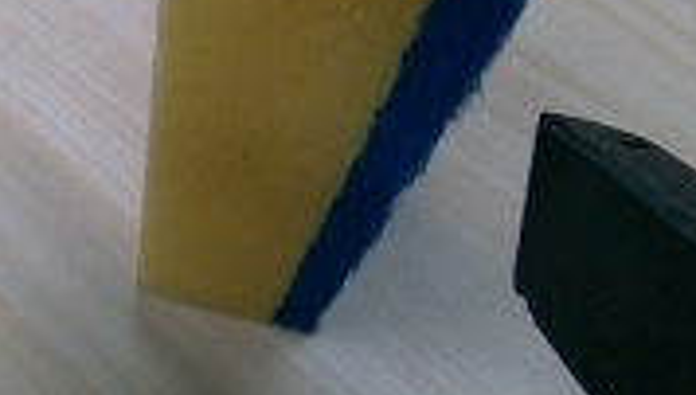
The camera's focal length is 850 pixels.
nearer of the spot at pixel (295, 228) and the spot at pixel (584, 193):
The spot at pixel (584, 193).
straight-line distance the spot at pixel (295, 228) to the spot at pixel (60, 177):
6.2 centimetres.
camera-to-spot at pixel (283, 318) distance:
15.5 centimetres.
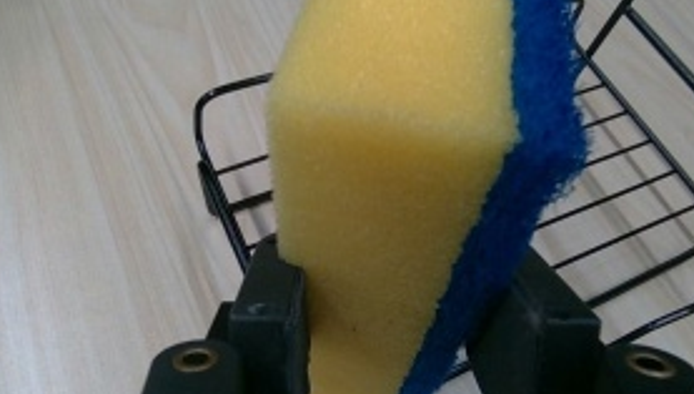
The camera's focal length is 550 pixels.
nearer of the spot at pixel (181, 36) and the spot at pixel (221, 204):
The spot at pixel (221, 204).
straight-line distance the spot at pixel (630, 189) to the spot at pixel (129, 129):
25.5 centimetres.
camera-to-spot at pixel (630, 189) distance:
28.6 centimetres.
